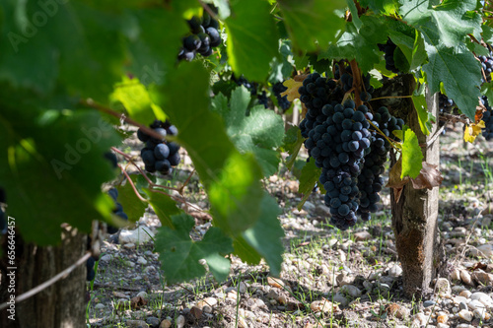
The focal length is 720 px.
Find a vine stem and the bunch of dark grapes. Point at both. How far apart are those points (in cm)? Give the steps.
Vine stem: pixel (156, 185), depth ≈ 80.5 cm
Bunch of dark grapes: pixel (345, 144), depth ≈ 101.7 cm
Difference in the image plane ≈ 24.6 cm
Depth difference = 101.7 - 80.5 = 21.2 cm
Total distance = sqrt(difference in the image plane^2 + depth difference^2) = sqrt(24.6^2 + 21.2^2) = 32.5 cm
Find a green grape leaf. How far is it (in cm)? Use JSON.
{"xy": [211, 150], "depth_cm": 58.6}
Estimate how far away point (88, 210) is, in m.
0.597
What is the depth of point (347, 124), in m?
1.017
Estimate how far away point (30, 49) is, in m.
0.531
